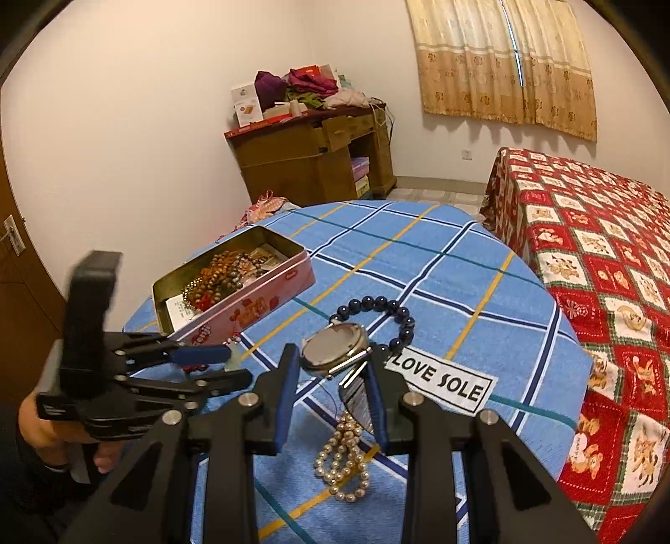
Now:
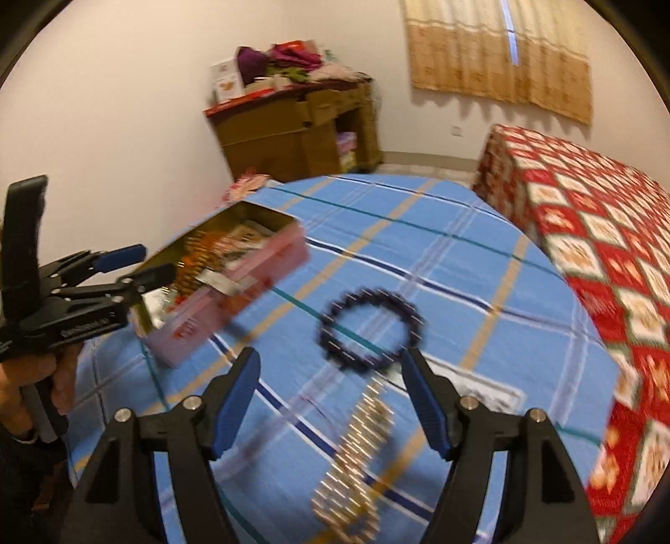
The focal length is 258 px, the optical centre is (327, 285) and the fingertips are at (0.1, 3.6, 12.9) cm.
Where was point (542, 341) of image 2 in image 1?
[516, 338]
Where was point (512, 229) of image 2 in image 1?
[501, 247]
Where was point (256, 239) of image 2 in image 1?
[270, 261]
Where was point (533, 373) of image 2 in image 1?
[506, 363]
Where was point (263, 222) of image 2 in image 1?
[277, 246]
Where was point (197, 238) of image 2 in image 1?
[221, 256]
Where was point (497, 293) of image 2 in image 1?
[480, 300]
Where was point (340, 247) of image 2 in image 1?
[348, 263]
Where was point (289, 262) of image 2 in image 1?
[295, 283]
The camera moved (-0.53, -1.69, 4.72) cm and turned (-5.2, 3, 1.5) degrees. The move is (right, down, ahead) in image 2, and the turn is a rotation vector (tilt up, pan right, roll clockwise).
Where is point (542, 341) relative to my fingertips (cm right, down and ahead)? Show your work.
Same point in image 1: (516, 338)
Lens distortion: too large to triangulate
Depth ~ 13.7 cm
Right of the camera ~ 15.9 cm
Down from the camera ~ 4.1 cm
From the fingertips = (right, down, depth) - fingertips = (15.9, 4.1, 13.7) - (0.1, 3.6, 12.9) = (15.8, 0.5, 0.8) cm
Would the fingertips close on that exact spot? no
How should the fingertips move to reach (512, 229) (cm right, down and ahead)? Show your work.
Same point in image 1: (501, 247)
Lens distortion: too large to triangulate
Depth ~ 24.1 cm
Right of the camera ~ 22.0 cm
Down from the camera ~ -6.6 cm
From the fingertips = (right, down, depth) - fingertips = (22.0, -6.6, 24.1) - (0.1, 3.6, 12.9) = (21.9, -10.2, 11.2) cm
Would the fingertips close on that exact spot? no
